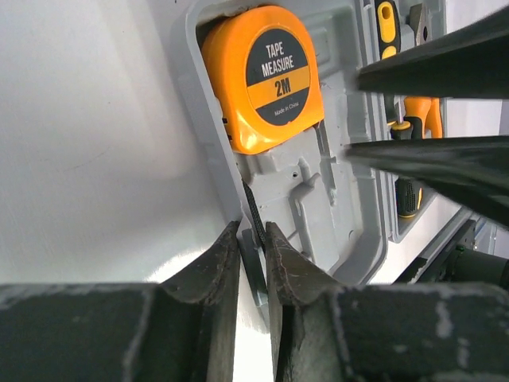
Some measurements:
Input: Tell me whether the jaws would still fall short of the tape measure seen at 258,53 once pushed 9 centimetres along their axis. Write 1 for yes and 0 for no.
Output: 0
